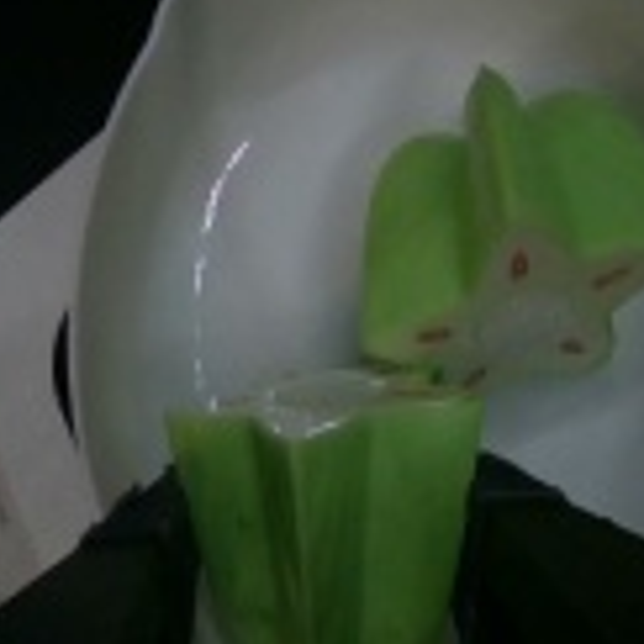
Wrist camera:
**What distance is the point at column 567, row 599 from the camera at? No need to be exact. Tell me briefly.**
9 cm.

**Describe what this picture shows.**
Two pieces of a cut green, ridged fruit that looks like star fruit are seen over a white dish, with one piece between the dark jaws of a gripper.

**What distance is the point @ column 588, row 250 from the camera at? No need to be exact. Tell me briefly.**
Roughly 12 cm.

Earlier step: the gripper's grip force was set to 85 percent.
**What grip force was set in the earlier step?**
85 percent

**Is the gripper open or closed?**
The gripper's jaws are closed around a piece of green fruit, held apart by it.

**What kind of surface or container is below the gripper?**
There is a smooth, shiny white dish or basin below the gripper.

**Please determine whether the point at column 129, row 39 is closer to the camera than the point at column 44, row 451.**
No.

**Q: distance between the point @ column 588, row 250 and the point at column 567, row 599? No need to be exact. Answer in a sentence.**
I'd say 4 cm.

